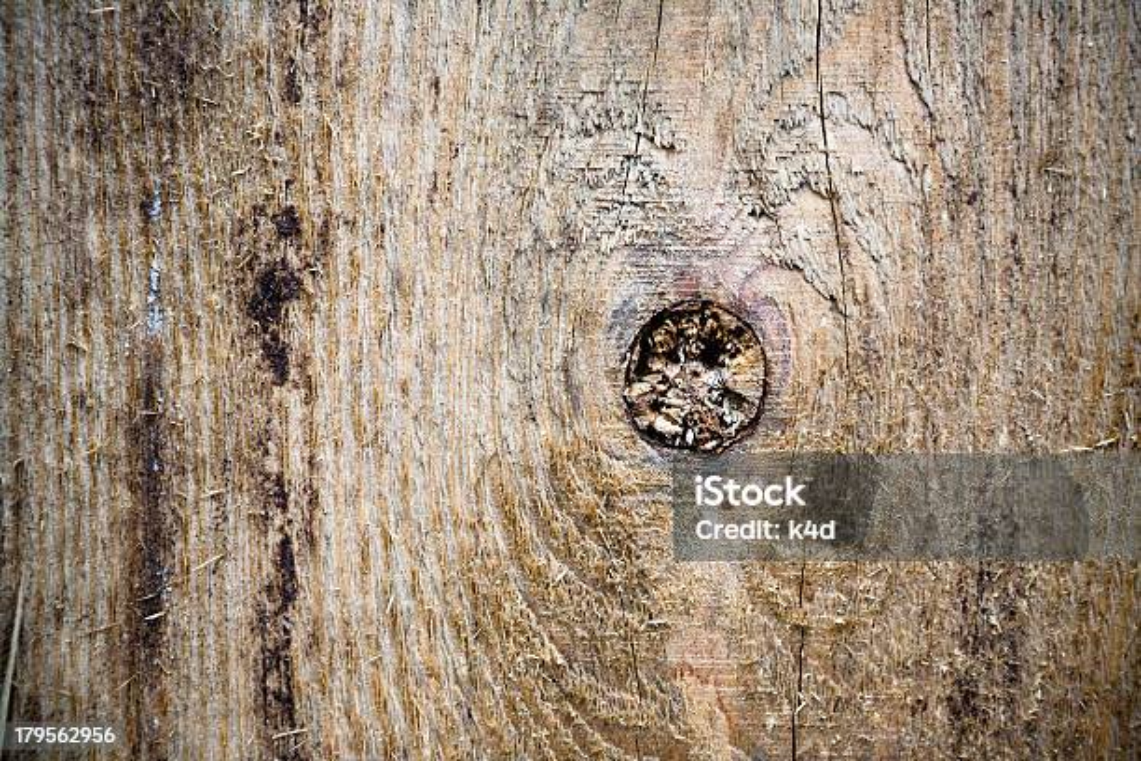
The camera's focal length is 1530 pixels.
From where the picture was taken, the wood knot is about 8.9 in away.
The real-world distance between the wood knot seen at <694, 377> and the spot at <1132, 470> is approximately 2.6 in.
In this image, the depth of the spot at <1132, 470> is roughly 8.9 in.
Along the camera's viewing axis, the spot at <776, 19> is 8.8 in out.
The z-distance from the camera to the spot at <474, 94> is 8.9 in.
